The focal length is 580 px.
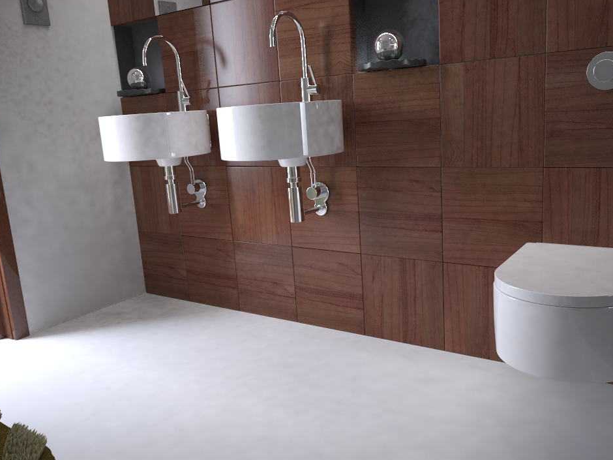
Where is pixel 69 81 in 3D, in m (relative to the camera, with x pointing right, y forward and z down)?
(-1.02, 2.50, -0.63)

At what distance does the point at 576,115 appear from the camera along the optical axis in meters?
1.59

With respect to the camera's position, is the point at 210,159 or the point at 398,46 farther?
the point at 210,159

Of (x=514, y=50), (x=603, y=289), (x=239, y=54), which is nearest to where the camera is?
(x=603, y=289)

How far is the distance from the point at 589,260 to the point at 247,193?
53.4 inches

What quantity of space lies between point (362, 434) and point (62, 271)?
5.30ft

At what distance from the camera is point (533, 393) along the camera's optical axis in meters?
1.66

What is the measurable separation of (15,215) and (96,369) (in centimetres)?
76

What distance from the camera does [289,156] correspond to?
5.76 ft

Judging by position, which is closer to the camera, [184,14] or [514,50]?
[514,50]

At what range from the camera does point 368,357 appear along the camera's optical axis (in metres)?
1.98

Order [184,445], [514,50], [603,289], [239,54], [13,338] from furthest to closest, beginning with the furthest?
[13,338], [239,54], [514,50], [184,445], [603,289]

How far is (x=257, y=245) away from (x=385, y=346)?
682 millimetres

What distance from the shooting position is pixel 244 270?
247 centimetres

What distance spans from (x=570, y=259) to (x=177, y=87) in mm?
1739

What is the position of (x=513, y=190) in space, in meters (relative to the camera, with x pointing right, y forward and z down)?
(0.62, 1.74, -0.12)

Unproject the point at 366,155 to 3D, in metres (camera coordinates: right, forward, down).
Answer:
(0.21, 2.01, -0.26)

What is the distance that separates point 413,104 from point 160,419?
1.24m

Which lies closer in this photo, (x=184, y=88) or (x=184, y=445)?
(x=184, y=445)

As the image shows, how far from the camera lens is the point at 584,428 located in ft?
4.83

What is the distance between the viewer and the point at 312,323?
7.58ft

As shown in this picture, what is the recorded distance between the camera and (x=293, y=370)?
1.92 meters

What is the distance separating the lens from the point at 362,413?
5.32 ft
